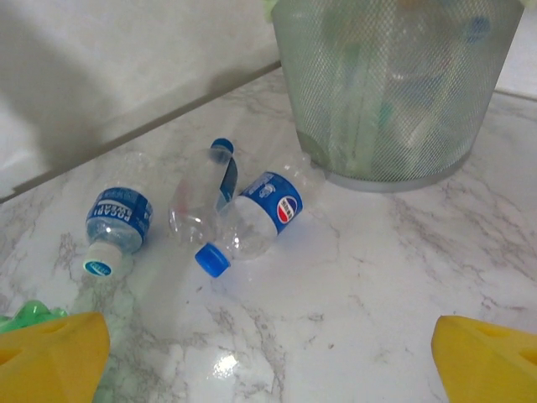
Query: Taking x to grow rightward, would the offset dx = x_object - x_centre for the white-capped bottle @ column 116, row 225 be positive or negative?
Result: negative
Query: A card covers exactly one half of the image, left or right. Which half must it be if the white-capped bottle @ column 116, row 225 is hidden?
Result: left
